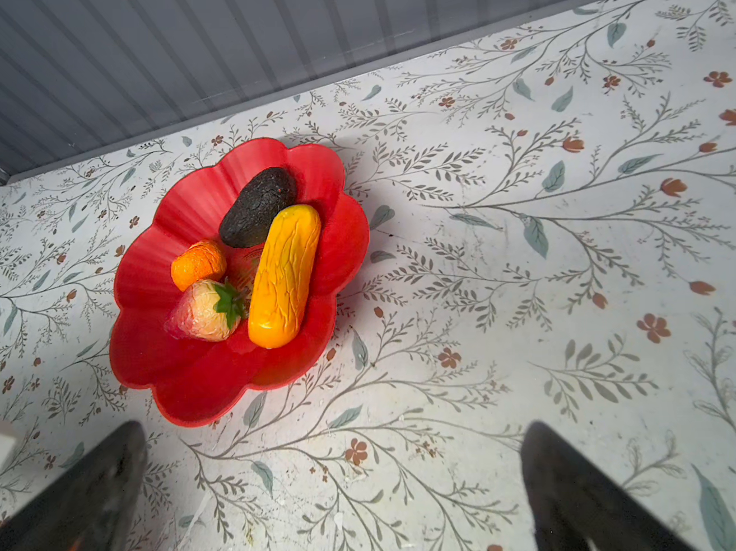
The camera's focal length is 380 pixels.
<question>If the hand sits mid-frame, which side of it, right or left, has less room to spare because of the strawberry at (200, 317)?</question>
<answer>left</answer>
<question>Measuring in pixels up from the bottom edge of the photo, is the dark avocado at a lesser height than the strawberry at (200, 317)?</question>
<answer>no</answer>
